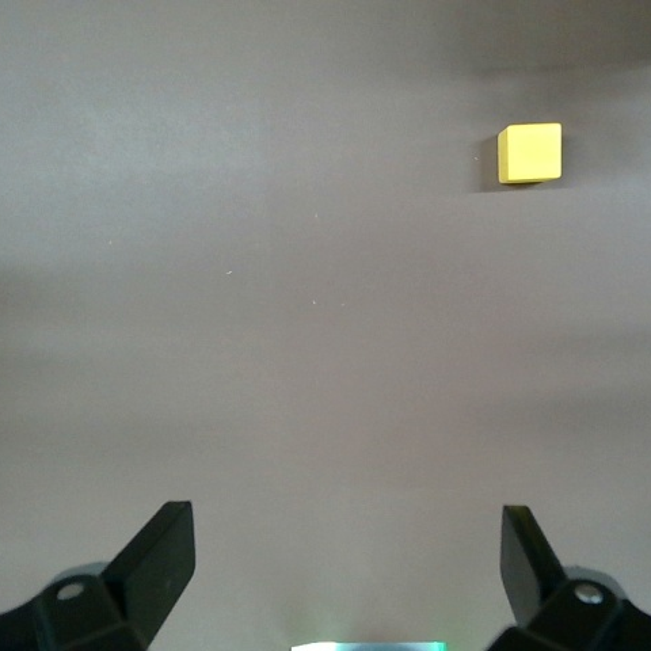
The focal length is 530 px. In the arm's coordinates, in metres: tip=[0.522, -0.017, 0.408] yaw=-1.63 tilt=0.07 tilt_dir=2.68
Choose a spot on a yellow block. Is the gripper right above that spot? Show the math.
Yellow block: pixel (529, 148)
Where the gripper would land: (383, 314)
Offset right in the picture ≈ 0.138 m
Offset up in the picture ≈ 0.163 m
Picture right, in the arm's axes = (cos(yaw), sin(yaw)) = (cos(-1.63), sin(-1.63)) = (-0.059, -0.998)
Picture up, in the arm's axes = (-sin(yaw), cos(yaw)) = (0.998, -0.059)
Move = offset right · picture right + offset up · picture up = 0.138 · (-0.059, -0.998) + 0.163 · (0.998, -0.059) = (0.155, -0.147) m
Goal = tip + move = (0.522, -0.017) + (0.155, -0.147) = (0.677, -0.164) m
Distance to move = √(0.155² + (-0.147)²) = 0.214 m
Lined up (within 0.02 m)? 0.214 ≥ 0.02, so no
